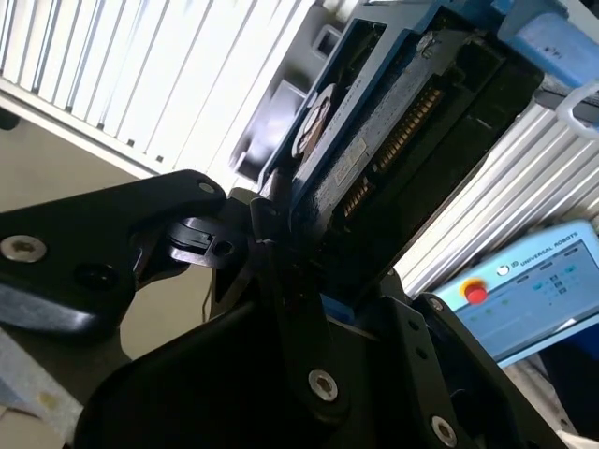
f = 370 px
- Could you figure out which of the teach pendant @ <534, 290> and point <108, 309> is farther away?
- the teach pendant @ <534, 290>
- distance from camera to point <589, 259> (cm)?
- 53 centimetres
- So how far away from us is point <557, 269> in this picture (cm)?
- 53 centimetres
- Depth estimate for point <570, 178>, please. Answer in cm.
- 49 centimetres
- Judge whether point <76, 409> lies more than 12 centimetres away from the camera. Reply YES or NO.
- NO
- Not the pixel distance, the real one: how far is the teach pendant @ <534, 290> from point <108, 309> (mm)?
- 625 millimetres
